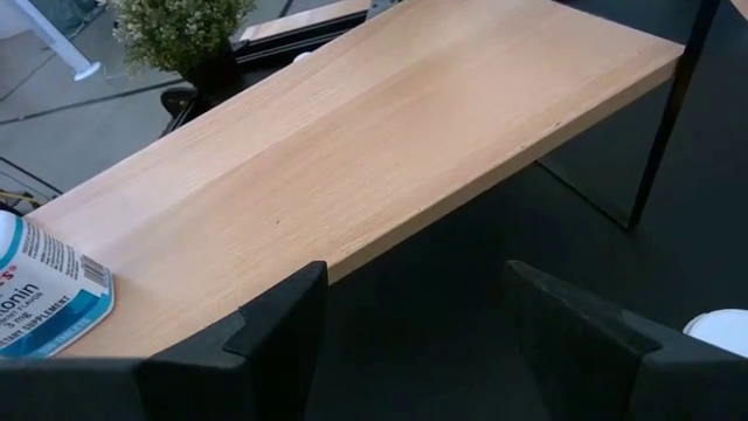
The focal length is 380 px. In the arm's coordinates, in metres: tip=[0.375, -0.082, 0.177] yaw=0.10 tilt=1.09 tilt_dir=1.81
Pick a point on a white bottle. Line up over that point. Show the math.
White bottle: pixel (55, 284)
Spot straight below the gripper: (430, 327)
Offset right in the image ≈ -0.164 m
Offset up in the image ≈ 0.029 m
Image right, in the arm's axes = (cos(yaw), sin(yaw)) = (cos(0.10), sin(0.10)) = (0.995, 0.100)
Image up, in the arm's axes = (-sin(yaw), cos(yaw)) = (-0.100, 0.995)
Move = offset right × image right + offset up × image up = -0.164 × (0.995, 0.100) + 0.029 × (-0.100, 0.995) = (-0.166, 0.012) m
New position = tip + move = (0.375, -0.082) + (-0.166, 0.012) = (0.209, -0.070) m
Length of the move = √((-0.166)² + 0.012²) = 0.166 m
Lined up to begin with (within 0.02 m)? 0.166 ≥ 0.02, so no
